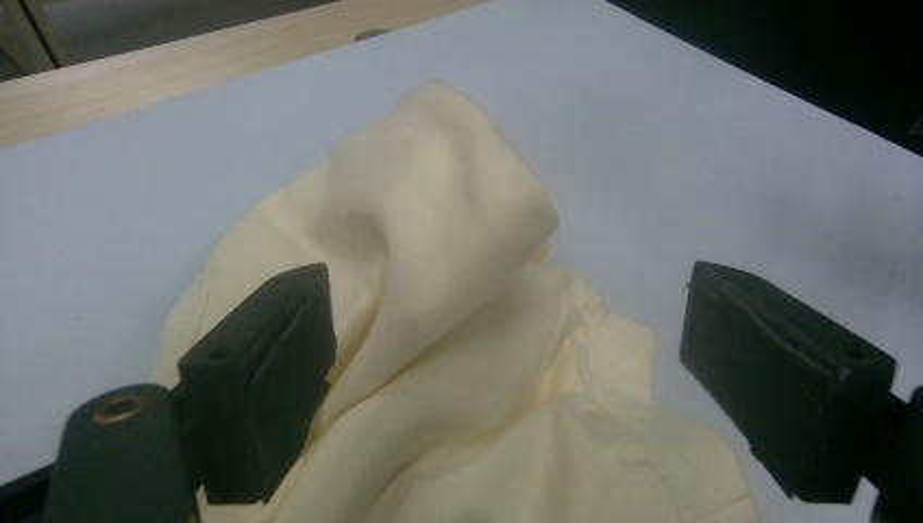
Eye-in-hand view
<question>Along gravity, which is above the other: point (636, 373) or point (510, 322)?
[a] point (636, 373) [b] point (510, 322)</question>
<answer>b</answer>
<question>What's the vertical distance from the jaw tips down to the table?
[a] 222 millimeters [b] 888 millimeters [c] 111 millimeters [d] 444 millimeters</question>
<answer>c</answer>
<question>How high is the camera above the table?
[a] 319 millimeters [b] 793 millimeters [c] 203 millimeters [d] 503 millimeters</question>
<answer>c</answer>
